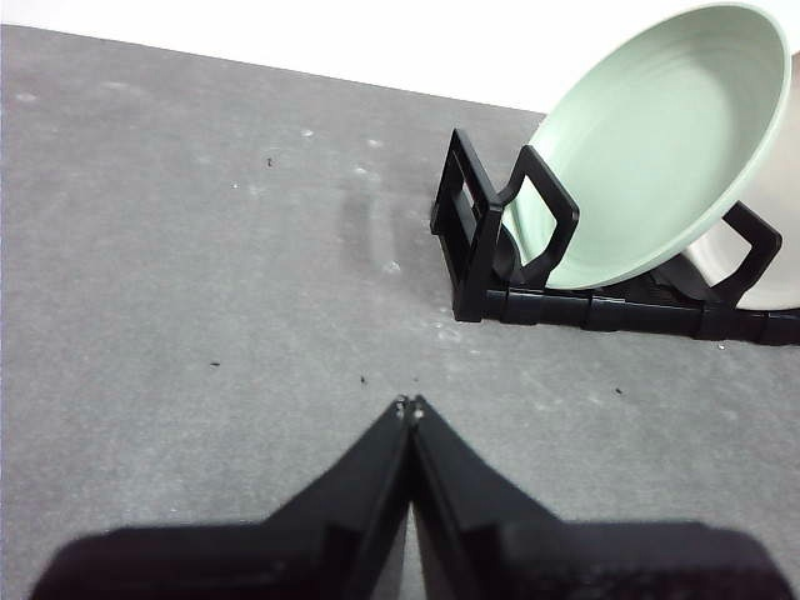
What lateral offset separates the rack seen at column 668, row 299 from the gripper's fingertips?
Approximately 175 millimetres to the right.
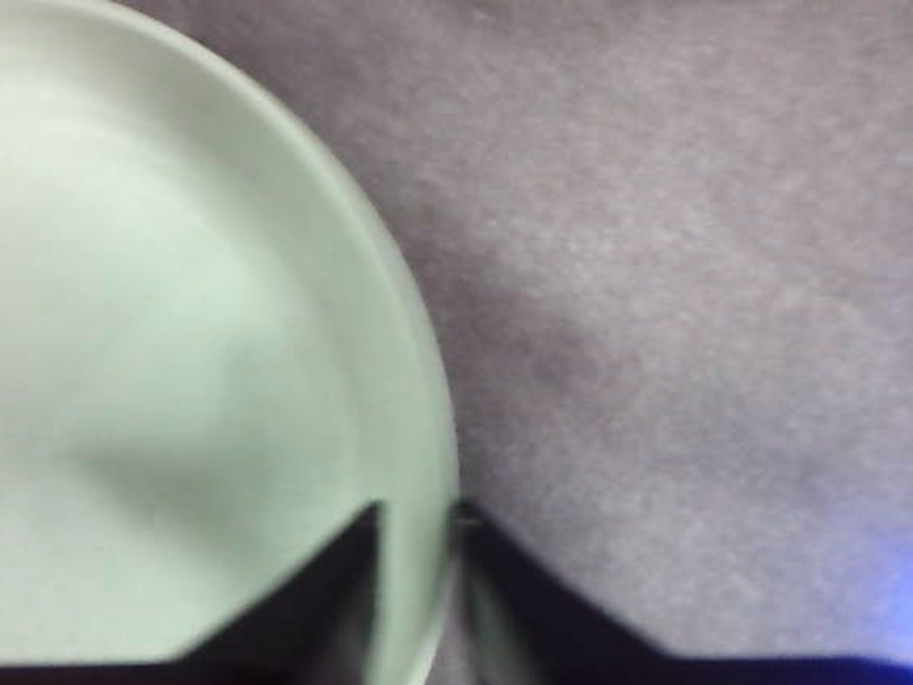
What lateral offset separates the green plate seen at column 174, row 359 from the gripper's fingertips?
Approximately 58 millimetres to the left.
